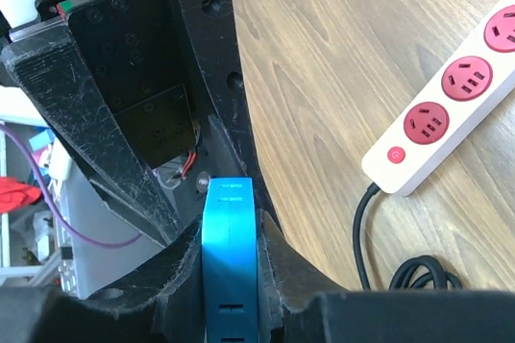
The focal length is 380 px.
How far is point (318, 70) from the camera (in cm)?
43.3
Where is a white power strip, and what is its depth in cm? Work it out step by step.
Location: (470, 85)
Opposite edges: (453, 54), (503, 98)
Size in pixels = sqrt((503 - 453)^2 + (98 - 54)^2) = 67 px
Real size ≈ 5.1 cm
Distance from the camera = focal length * real size / size in pixels = 380 * 5.1 / 67 = 28.9 cm
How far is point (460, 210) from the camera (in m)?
0.312
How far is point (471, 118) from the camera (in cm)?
29.6
